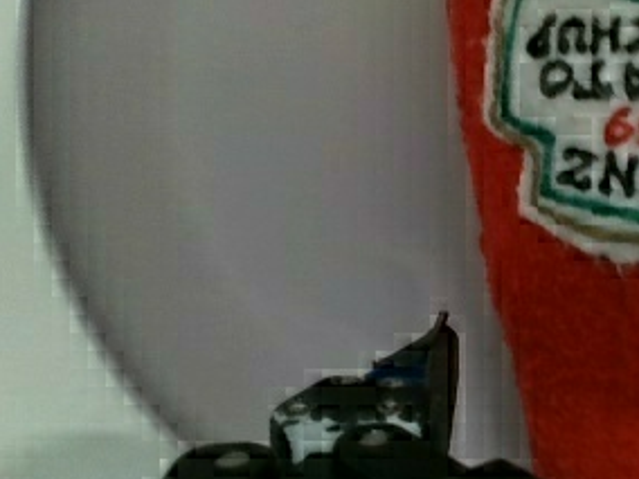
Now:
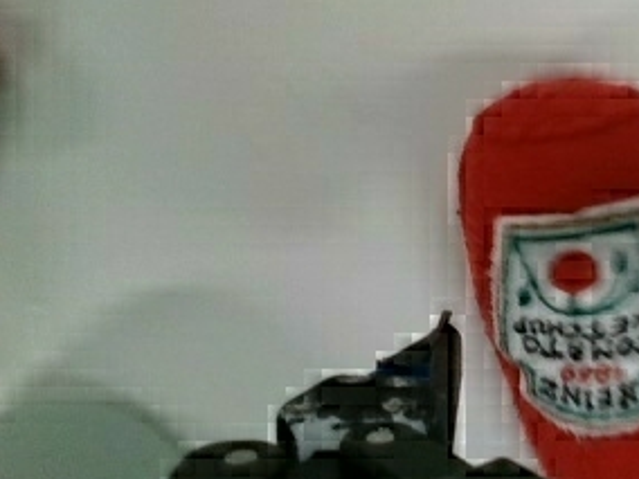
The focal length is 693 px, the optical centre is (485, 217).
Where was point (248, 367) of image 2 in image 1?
out of view
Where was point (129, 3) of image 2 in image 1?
out of view
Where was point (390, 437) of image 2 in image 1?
on the gripper
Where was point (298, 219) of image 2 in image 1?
out of view
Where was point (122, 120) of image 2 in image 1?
out of view
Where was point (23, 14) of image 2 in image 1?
out of view
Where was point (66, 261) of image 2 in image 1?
out of view
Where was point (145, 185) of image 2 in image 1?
out of view
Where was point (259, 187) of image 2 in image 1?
out of view
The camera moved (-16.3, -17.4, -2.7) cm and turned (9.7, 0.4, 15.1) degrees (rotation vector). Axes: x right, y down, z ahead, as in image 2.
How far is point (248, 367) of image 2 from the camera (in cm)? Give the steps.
In image 1: out of view, so can't triangulate
Depth ≈ 24.7 cm
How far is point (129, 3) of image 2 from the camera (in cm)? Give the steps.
In image 1: out of view, so can't triangulate
Depth ≈ 24.7 cm
